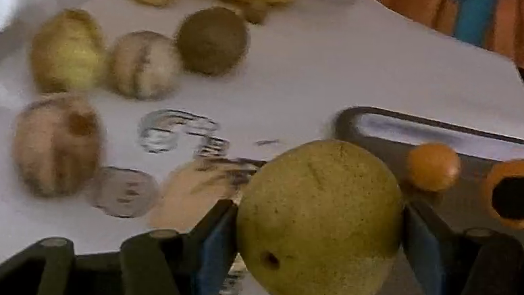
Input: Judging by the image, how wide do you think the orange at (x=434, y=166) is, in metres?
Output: It measures about 0.036 metres.
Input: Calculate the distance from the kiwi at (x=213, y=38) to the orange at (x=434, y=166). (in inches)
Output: 7.1 inches
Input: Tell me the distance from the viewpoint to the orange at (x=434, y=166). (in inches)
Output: Roughly 12.5 inches from the viewpoint.
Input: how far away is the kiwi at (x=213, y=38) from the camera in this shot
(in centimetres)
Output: It's roughly 36.1 centimetres from the lens.
